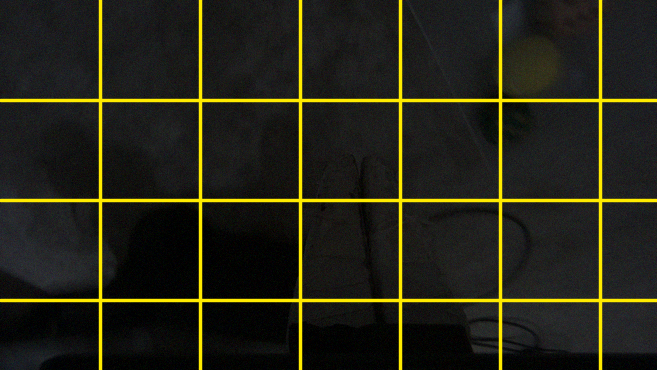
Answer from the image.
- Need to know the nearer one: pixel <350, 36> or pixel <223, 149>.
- pixel <350, 36>
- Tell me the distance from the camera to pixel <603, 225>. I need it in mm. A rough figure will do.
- 576 mm
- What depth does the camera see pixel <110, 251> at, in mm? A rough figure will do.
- 641 mm
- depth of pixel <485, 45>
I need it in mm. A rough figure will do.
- 398 mm
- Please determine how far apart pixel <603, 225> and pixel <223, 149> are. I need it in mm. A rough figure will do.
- 655 mm
